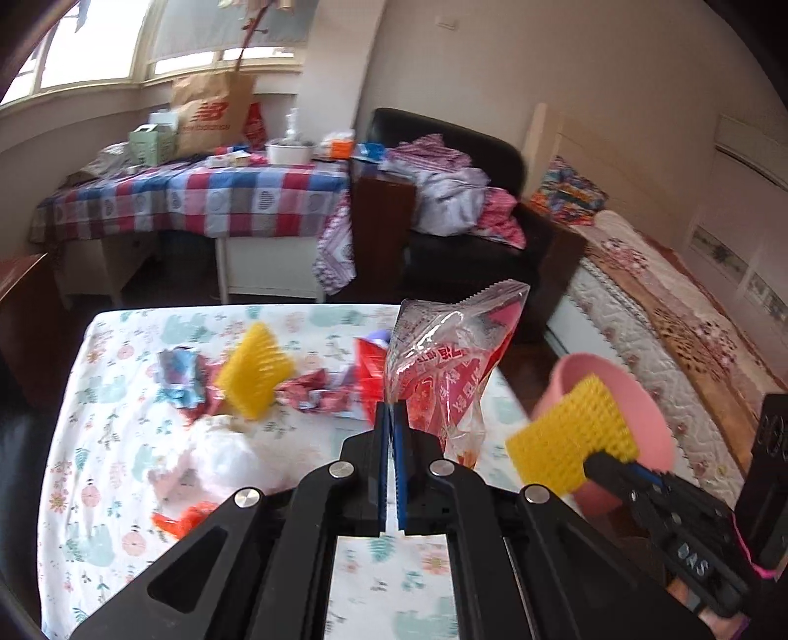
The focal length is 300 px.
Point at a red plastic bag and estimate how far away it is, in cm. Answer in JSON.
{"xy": [444, 349], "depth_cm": 13.4}
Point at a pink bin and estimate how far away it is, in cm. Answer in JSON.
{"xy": [633, 400], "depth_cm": 34.7}
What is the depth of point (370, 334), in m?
0.351
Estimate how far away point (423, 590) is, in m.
0.158
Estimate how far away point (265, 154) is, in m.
0.893
